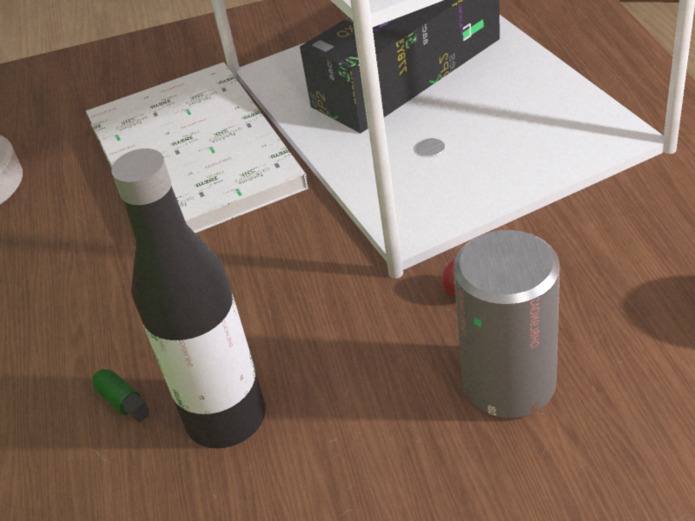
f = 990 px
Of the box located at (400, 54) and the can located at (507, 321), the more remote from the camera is the box.
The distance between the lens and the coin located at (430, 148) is 0.890 meters.
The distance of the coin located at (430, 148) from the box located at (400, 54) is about 0.094 meters.
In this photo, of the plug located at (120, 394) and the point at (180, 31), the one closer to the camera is the plug located at (120, 394).
